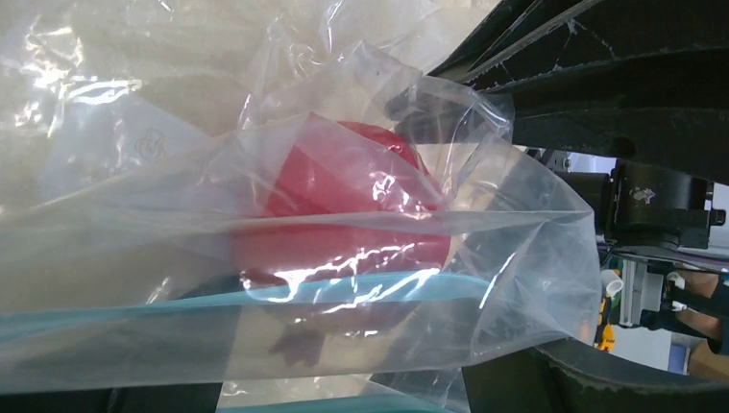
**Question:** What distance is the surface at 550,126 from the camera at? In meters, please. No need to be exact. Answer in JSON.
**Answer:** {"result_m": 0.12}

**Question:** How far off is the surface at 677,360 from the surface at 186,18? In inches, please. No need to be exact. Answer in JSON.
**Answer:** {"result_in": 128}

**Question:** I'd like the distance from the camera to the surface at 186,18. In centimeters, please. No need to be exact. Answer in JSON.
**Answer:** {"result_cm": 14}

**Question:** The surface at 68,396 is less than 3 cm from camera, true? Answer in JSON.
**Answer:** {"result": false}

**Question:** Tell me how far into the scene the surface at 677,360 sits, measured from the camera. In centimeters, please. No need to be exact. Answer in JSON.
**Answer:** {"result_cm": 249}

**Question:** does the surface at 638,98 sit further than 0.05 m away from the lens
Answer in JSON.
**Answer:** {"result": true}

